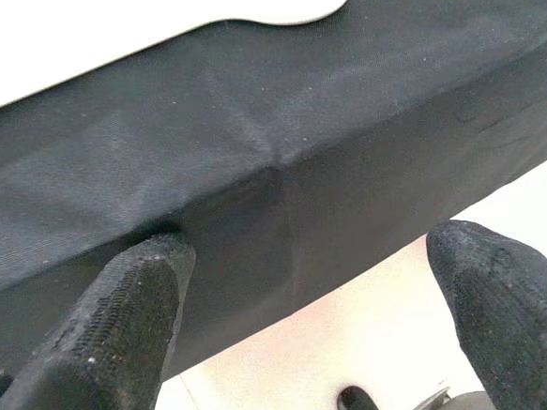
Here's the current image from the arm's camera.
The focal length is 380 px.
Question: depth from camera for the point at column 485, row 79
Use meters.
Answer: 0.152

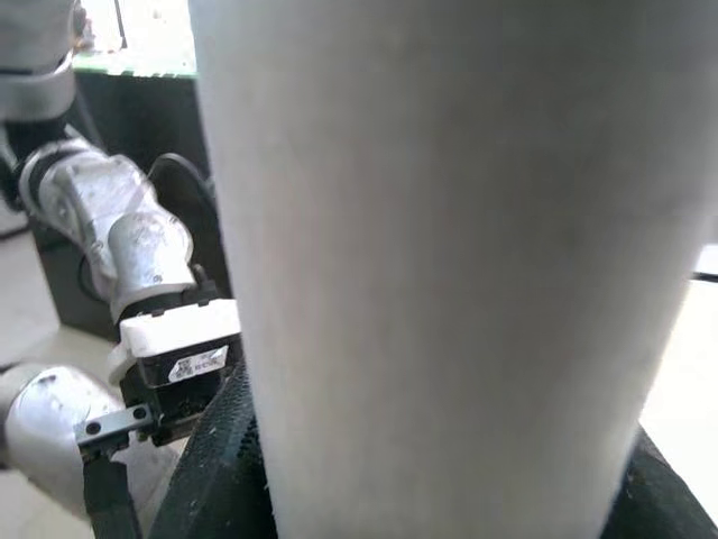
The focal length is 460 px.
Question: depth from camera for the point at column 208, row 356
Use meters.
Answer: 0.203

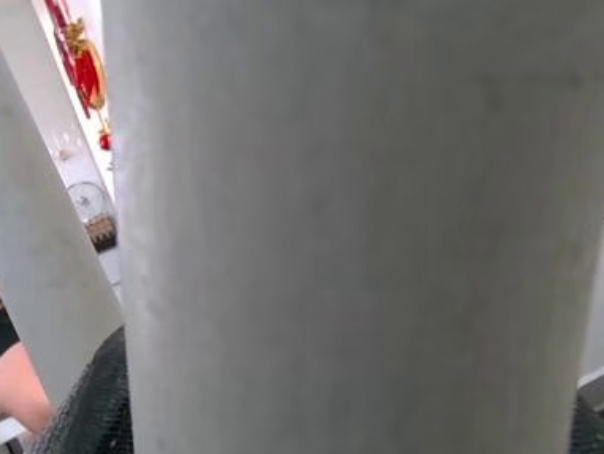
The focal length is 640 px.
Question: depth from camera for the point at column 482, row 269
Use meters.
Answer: 0.059

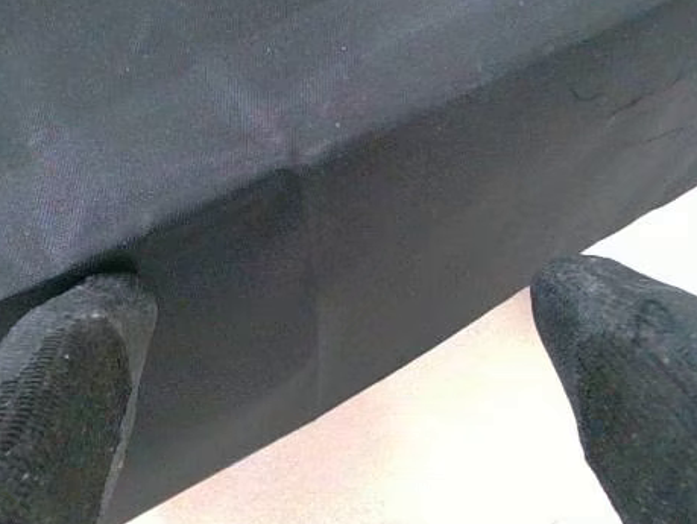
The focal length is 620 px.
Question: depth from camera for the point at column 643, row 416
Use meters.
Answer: 0.075

